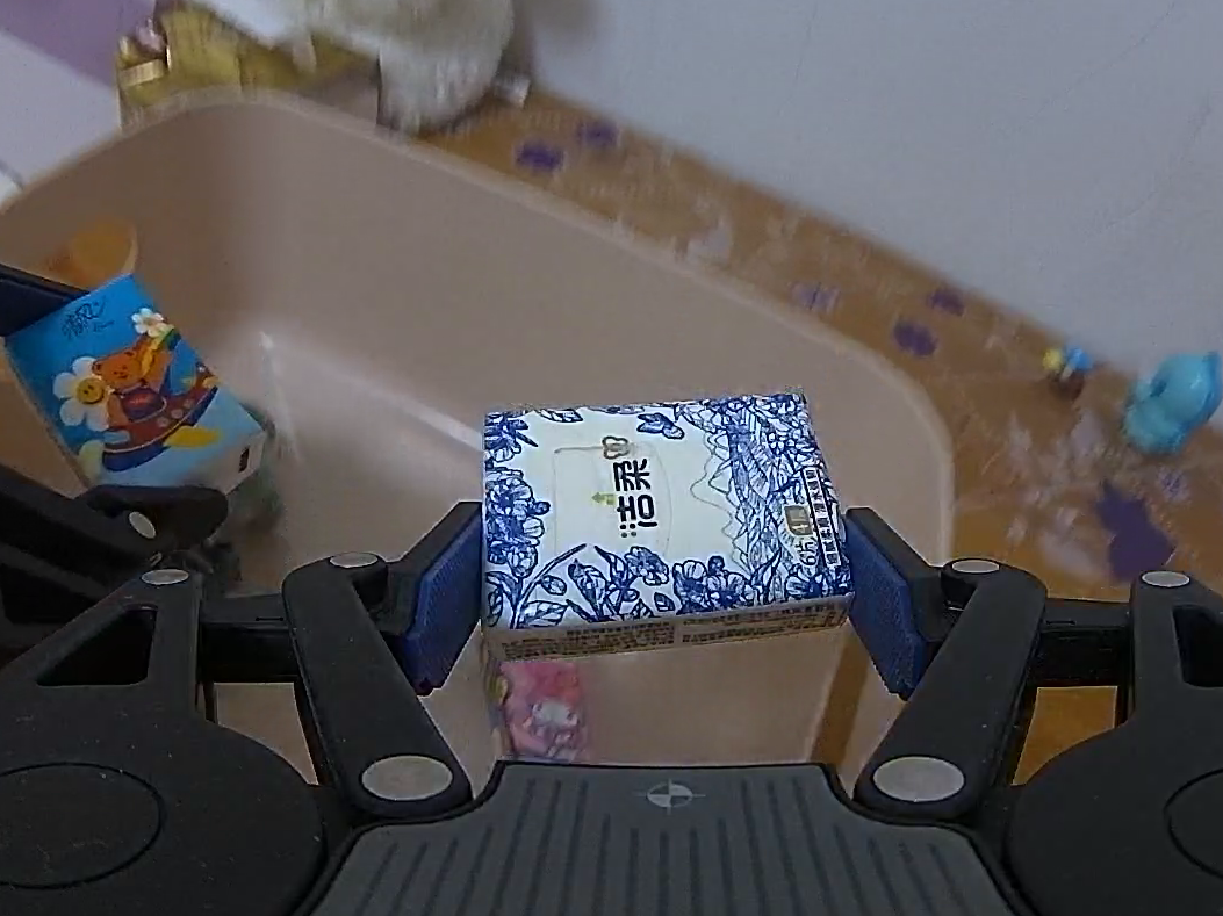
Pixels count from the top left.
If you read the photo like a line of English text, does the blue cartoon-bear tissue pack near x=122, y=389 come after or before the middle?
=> before
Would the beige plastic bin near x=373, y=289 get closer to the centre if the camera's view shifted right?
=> no
